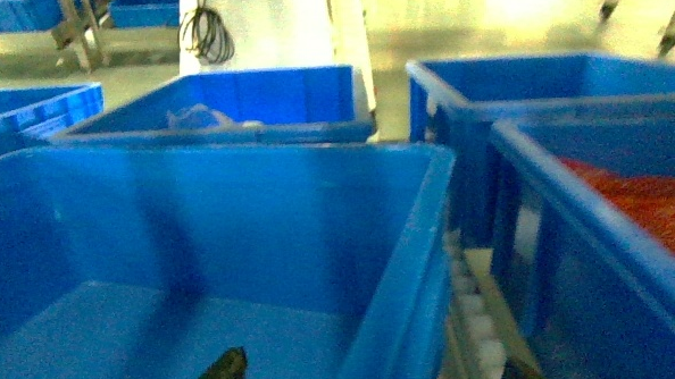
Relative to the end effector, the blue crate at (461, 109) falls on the right.
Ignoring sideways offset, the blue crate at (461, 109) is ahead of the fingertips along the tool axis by forty-two centimetres.
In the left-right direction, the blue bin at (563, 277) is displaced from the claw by sixteen centimetres right.
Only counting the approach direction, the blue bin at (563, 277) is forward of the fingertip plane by twenty centimetres.
